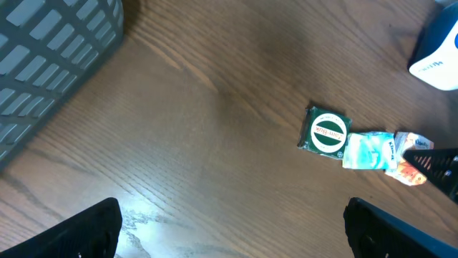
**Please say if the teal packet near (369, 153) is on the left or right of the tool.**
right

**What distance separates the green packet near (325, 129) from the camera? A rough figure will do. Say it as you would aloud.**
thirty-three centimetres

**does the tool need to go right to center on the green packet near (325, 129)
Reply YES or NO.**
YES

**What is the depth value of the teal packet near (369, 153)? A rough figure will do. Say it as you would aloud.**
thirty-three centimetres

